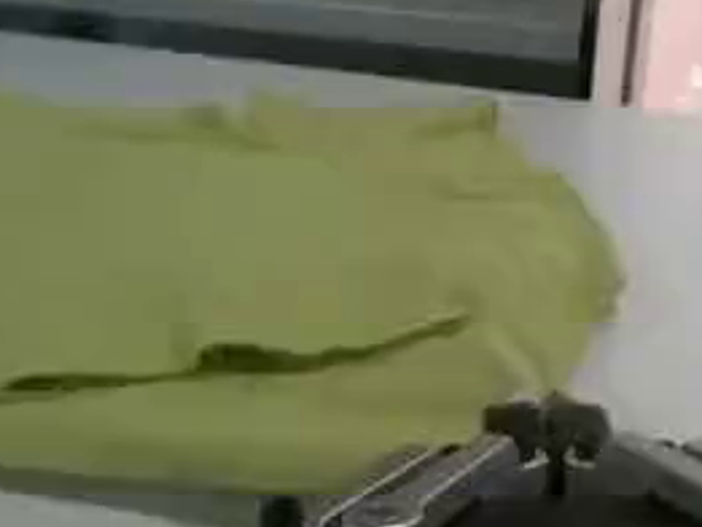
What's the camera depth reading for the spot at [127, 356] (m)? No need to be exact. Answer: roughly 0.32 m
Find the distance between the spot at [1, 342] and the camera. [m] No need to be exact. Answer: roughly 0.33 m
Which object, the spot at [238, 490] or the spot at [305, 329], has more distance to the camera? Answer: the spot at [305, 329]
What's the spatial distance between the spot at [334, 6] and the spot at [189, 461] (m)? No need to be exact. Answer: roughly 0.90 m
Need depth of the spot at [189, 461] from the camera. [m] No need to be exact. Answer: roughly 0.27 m
